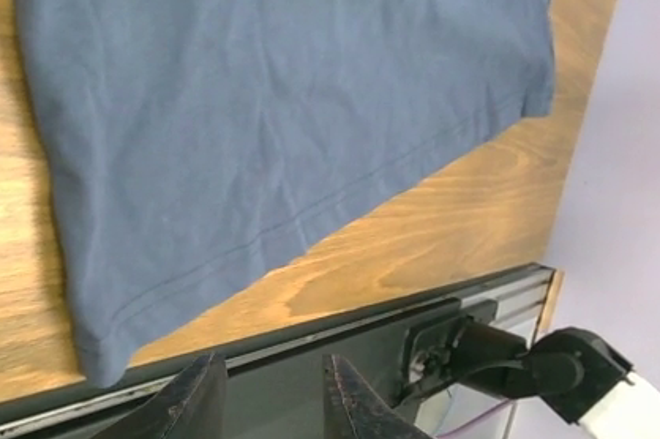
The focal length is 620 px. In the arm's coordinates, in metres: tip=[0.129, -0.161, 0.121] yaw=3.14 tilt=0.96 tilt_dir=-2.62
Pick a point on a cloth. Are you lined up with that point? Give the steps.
Cloth: pixel (247, 76)
Where the gripper would land if lowered straight down: (20, 251)
Gap right in the image ≈ 0.116 m
Gap up in the image ≈ 0.047 m
Image right, in the arm's axes = (cos(yaw), sin(yaw)) = (cos(3.14), sin(3.14)) = (-1.000, 0.002)
Image up, in the arm's axes = (-sin(yaw), cos(yaw)) = (-0.002, -1.000)
Move = gap right × image right + gap up × image up = 0.116 × (-1.000, 0.002) + 0.047 × (-0.002, -1.000) = (-0.116, -0.047) m
Target = tip + move = (0.129, -0.161) + (-0.116, -0.047) = (0.013, -0.208) m
Distance to move = √((-0.116)² + (-0.047)²) = 0.125 m
Lined up (within 0.02 m)? 0.125 ≥ 0.02, so no
